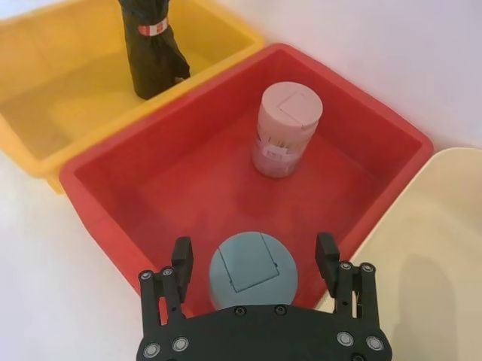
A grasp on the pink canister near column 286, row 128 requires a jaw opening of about 0.045 m.
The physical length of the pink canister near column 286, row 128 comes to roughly 0.087 m.
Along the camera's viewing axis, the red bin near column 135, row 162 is 0.241 m out.
